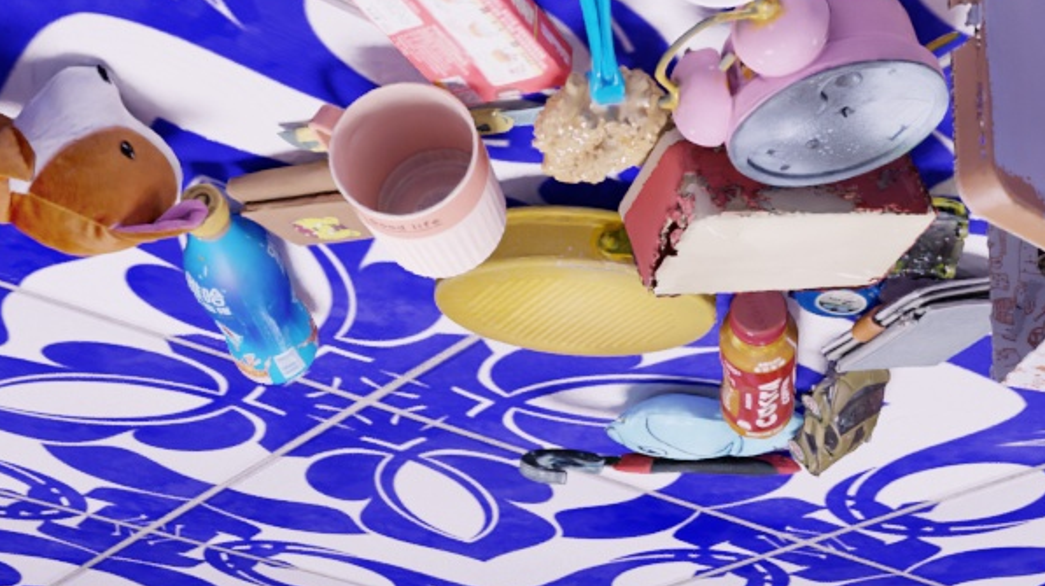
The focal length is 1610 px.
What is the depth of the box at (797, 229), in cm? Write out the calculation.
Edge pixels: (619, 209), (920, 241)
Physical size ~ 17.3 cm
Apparent size = sqrt((920 - 619)**2 + (241 - 209)**2) = 303 px
Depth = focal length * physical size / apparent size = 1610 * 17.3 / 303 = 91.9 cm
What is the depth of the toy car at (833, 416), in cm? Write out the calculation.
Edge pixels: (847, 372), (819, 475)
Physical size ~ 8.2 cm
Apparent size = sqrt((847 - 819)**2 + (475 - 372)**2) = 107 px
Depth = focal length * physical size / apparent size = 1610 * 8.2 / 107 = 123.4 cm
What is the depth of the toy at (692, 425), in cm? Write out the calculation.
Edge pixels: (608, 426), (800, 425)
Physical size ~ 15.5 cm
Apparent size = sqrt((800 - 608)**2 + (426 - 425)**2) = 192 px
Depth = focal length * physical size / apparent size = 1610 * 15.5 / 192 = 130.0 cm
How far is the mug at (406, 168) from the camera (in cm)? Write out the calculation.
Edge pixels: (377, 88), (458, 275)
Physical size ~ 11.8 cm
Apparent size = sqrt((458 - 377)**2 + (275 - 88)**2) = 204 px
Depth = focal length * physical size / apparent size = 1610 * 11.8 / 204 = 93.1 cm
